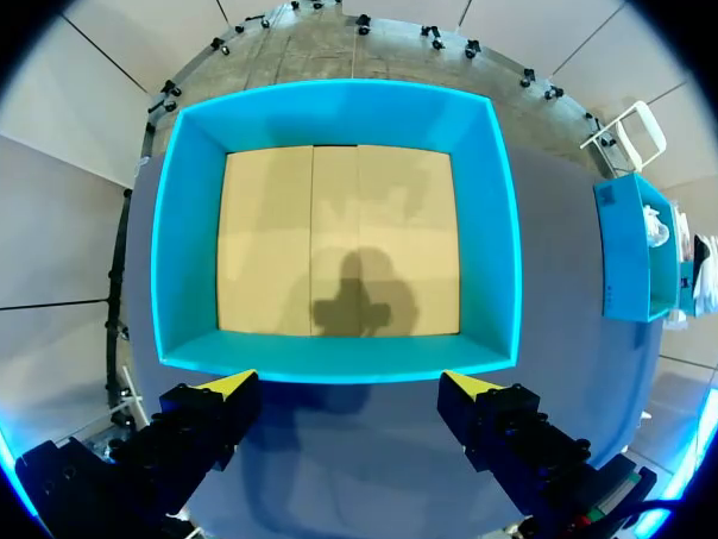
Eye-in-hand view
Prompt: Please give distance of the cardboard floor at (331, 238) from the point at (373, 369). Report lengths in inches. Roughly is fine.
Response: 7 inches

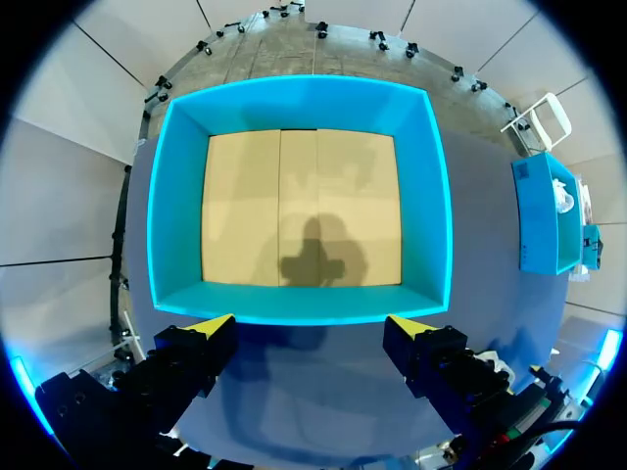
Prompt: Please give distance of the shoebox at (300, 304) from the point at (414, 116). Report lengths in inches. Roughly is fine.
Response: 12 inches

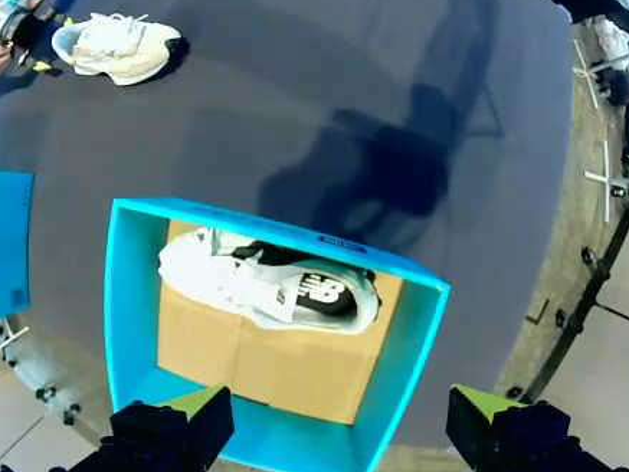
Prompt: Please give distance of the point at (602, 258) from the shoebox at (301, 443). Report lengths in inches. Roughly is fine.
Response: 69 inches

